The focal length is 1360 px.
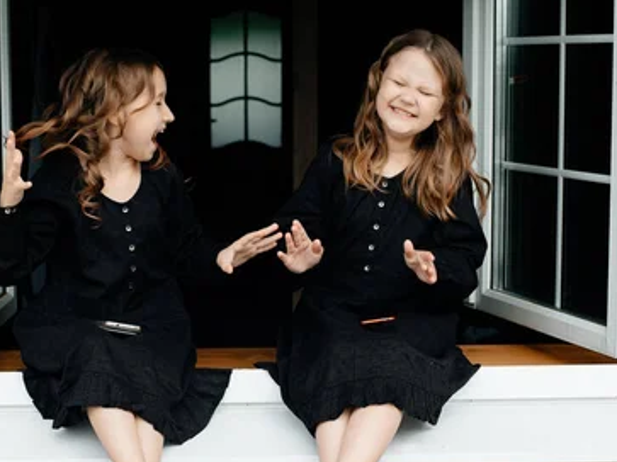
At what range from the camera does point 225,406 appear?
3092mm

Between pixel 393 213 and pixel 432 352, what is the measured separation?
0.34 meters

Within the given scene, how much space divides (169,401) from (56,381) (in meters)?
0.26

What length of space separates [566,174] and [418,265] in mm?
710

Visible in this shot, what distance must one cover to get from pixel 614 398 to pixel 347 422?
675 mm

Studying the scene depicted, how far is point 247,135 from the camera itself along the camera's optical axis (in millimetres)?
7552

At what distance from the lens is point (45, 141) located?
125 inches

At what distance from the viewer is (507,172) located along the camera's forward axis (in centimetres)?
382

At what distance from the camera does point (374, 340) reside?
117 inches

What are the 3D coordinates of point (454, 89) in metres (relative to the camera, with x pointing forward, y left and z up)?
(3.19, -0.34, 0.33)

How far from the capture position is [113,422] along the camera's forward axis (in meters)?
2.77

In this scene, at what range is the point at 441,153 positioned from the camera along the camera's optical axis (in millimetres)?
3195

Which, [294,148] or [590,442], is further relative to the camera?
[294,148]

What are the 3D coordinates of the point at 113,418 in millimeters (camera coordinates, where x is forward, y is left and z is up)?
(2774, 402, -386)

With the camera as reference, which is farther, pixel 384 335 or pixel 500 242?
pixel 500 242

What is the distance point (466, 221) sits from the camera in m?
3.15

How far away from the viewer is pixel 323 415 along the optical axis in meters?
2.86

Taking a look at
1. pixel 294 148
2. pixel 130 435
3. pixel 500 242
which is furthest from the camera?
pixel 294 148

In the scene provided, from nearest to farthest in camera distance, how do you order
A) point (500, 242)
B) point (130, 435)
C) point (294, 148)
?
point (130, 435) → point (500, 242) → point (294, 148)

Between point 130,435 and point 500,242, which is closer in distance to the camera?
point 130,435

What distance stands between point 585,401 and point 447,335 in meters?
0.35

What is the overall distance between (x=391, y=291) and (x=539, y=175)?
0.68 m

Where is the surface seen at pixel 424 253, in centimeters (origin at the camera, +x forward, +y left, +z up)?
(292, -25, -5)
